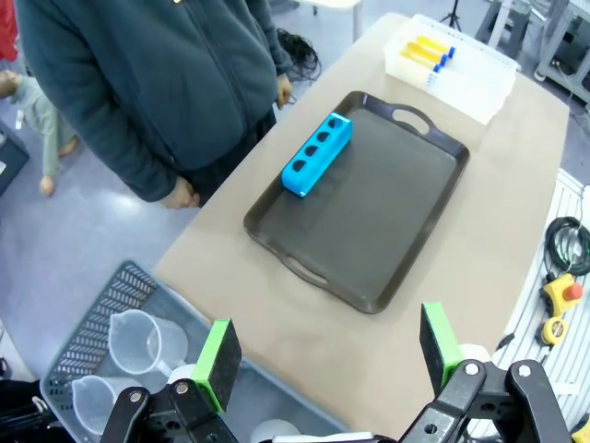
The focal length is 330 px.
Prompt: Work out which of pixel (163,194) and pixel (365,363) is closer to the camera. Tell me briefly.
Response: Going with pixel (365,363).

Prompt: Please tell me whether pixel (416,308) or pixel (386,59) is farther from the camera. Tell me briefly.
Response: Pixel (386,59) is further away.

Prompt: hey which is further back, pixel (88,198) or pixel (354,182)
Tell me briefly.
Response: Pixel (88,198), I'd say.

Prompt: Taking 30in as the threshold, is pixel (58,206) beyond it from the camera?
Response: Yes

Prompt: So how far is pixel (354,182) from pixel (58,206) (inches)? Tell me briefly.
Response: Roughly 78.4in.

